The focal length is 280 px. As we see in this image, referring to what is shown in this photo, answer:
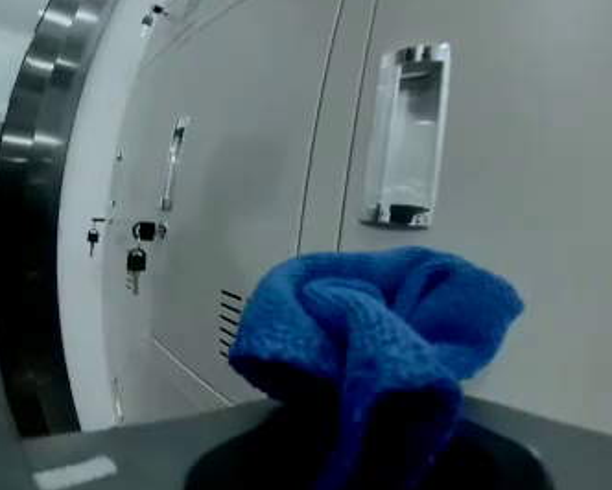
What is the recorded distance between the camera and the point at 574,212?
0.266 feet

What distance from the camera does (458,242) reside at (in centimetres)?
11.6

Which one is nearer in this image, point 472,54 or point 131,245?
point 472,54

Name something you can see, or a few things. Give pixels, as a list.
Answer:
- cloth (378,317)

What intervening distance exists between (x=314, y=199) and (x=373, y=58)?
0.098 m

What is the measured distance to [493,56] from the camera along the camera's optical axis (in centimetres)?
10.3

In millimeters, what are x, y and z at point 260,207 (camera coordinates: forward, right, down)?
(212, -34, -28)

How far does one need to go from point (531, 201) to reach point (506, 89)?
5.8cm

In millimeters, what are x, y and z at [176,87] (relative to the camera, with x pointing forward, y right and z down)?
(363, -191, -216)

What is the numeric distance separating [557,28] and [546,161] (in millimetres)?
75

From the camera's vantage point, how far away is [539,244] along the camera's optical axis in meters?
0.091

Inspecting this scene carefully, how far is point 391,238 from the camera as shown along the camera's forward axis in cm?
14.0

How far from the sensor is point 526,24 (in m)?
0.090

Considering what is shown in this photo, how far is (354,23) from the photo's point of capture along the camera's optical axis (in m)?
0.163

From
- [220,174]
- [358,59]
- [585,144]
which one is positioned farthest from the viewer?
[220,174]

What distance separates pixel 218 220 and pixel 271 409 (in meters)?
0.192

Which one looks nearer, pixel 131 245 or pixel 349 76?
pixel 349 76

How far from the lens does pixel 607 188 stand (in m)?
0.071
